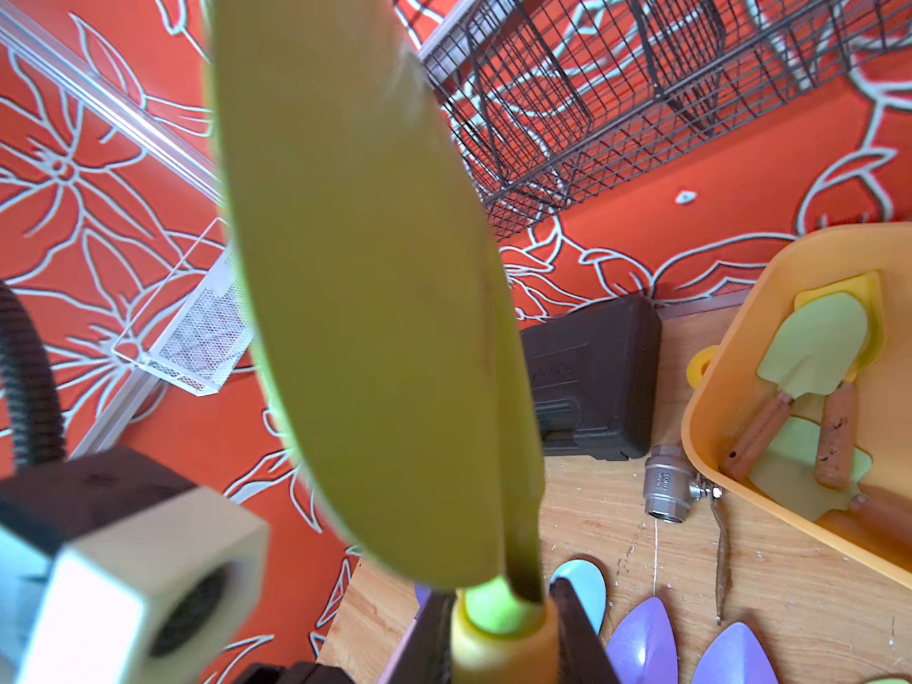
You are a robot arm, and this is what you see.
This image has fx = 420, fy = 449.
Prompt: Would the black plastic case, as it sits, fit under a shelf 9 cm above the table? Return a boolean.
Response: true

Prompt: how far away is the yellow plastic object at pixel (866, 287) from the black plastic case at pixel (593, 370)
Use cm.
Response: 26.4

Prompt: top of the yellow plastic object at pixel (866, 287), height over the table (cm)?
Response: 3.6

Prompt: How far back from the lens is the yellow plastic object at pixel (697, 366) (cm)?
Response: 46.2

